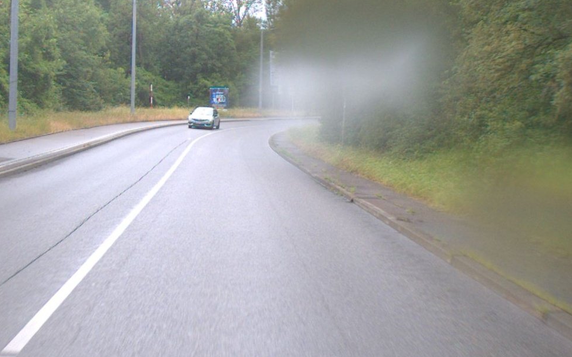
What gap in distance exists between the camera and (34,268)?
31.6 feet

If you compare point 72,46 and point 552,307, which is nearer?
point 552,307

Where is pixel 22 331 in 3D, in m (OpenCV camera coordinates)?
(-1.89, 1.04, 6.82)

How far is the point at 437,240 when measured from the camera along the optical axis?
462 inches

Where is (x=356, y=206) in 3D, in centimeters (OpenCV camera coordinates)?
(131, 49, 1767)

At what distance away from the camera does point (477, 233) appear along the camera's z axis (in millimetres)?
12609

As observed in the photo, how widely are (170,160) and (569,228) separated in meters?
21.0

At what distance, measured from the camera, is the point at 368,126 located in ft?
117

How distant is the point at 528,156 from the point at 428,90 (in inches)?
578

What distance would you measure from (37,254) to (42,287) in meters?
2.20

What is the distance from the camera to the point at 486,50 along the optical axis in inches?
732

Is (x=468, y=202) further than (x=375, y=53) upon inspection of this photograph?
No

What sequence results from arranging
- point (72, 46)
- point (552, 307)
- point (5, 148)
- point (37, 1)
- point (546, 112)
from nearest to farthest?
point (552, 307) < point (546, 112) < point (5, 148) < point (72, 46) < point (37, 1)

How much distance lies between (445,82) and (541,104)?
9.49 m

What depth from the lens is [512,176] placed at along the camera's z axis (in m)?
19.5

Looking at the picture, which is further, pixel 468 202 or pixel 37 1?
pixel 37 1

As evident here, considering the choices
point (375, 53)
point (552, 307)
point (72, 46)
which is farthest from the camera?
point (72, 46)

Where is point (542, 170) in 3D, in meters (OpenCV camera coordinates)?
(4.63, -0.15, 17.35)

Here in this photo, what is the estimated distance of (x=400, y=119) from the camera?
116 ft

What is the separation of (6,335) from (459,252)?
18.2 ft

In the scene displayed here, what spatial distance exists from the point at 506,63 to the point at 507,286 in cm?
997

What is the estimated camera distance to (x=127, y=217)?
1460 cm

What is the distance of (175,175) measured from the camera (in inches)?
963
